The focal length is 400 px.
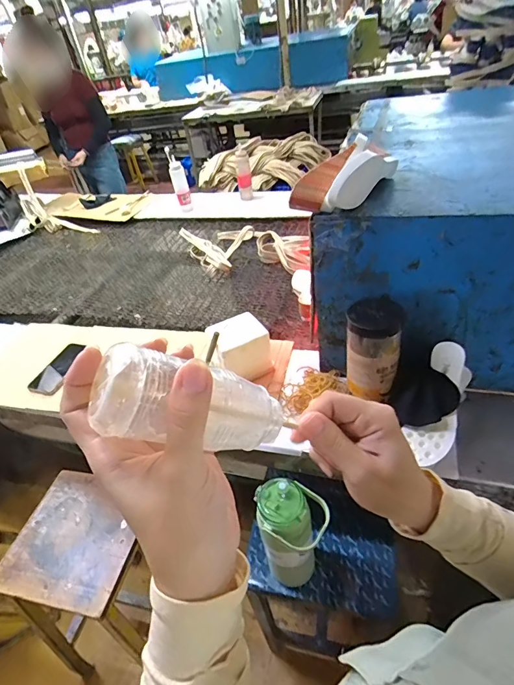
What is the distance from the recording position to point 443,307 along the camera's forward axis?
2.245 feet

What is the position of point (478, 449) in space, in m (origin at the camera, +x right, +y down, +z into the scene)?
(0.373, 0.181, 0.666)

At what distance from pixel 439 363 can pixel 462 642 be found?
500 mm

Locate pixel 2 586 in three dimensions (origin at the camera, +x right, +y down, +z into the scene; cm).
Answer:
(-51.5, 49.4, 80.0)

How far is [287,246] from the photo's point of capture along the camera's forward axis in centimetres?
128.1

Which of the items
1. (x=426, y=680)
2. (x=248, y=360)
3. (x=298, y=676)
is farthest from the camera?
(x=298, y=676)

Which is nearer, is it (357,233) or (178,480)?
(178,480)

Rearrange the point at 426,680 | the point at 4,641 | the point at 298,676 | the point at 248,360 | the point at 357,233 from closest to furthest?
the point at 426,680
the point at 357,233
the point at 248,360
the point at 298,676
the point at 4,641

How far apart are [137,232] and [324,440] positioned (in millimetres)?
1600

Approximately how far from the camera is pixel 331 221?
0.638 metres

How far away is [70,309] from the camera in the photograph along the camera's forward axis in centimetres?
122.6

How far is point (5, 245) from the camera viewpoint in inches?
68.24

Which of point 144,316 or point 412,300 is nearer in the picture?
point 412,300

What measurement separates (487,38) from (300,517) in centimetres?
164.6

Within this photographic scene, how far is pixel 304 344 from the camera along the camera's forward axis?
1.064 meters

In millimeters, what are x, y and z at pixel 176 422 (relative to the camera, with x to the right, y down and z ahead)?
(-39, 39, 190)

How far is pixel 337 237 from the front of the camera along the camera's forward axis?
0.649 m

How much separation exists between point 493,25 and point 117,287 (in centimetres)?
149.9

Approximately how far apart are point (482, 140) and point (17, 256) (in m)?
1.691

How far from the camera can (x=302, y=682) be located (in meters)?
1.105

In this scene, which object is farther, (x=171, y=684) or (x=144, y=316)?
(x=144, y=316)

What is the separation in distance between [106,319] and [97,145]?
6.009ft

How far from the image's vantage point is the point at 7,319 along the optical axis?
1.206 m
